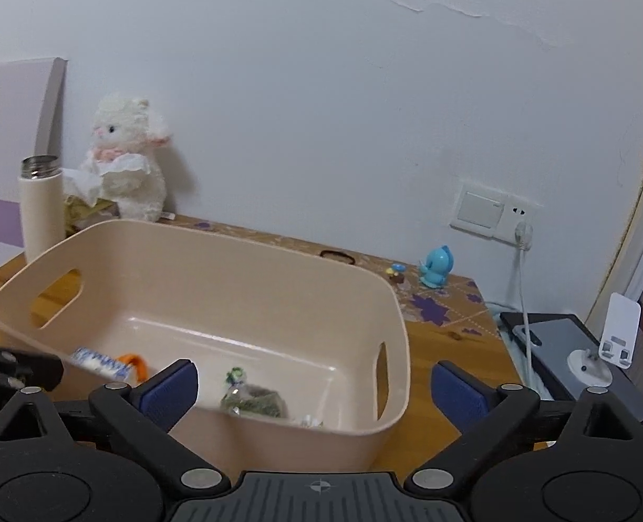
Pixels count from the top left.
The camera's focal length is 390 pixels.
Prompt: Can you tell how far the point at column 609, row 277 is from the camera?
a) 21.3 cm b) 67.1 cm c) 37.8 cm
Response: b

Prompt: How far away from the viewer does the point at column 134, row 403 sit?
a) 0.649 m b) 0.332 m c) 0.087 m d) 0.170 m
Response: c

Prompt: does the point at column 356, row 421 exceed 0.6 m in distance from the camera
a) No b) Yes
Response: a

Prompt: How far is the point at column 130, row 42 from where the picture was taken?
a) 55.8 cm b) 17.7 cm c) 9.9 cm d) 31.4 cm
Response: a

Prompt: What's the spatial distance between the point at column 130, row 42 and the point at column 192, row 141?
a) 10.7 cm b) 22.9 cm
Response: b

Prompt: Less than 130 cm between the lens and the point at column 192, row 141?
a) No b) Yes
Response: b

